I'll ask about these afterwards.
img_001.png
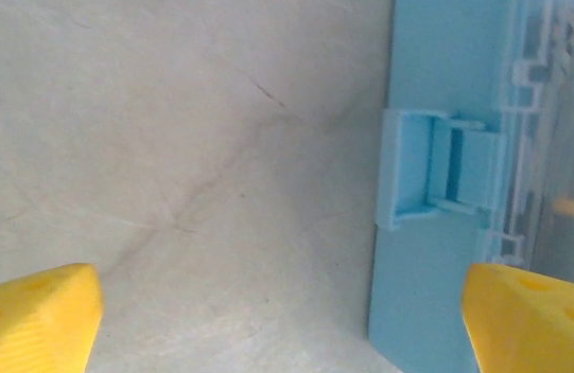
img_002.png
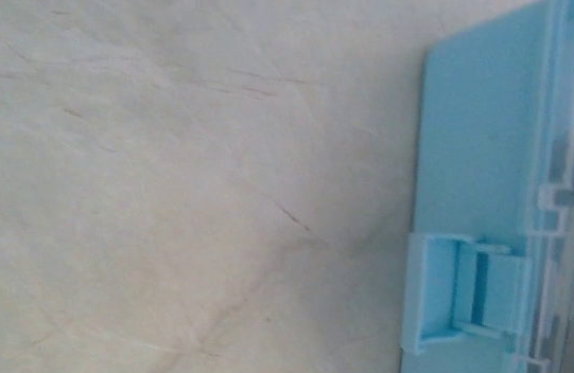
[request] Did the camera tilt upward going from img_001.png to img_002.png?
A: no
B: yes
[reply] B
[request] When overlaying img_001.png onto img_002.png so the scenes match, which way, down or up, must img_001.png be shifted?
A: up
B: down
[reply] B
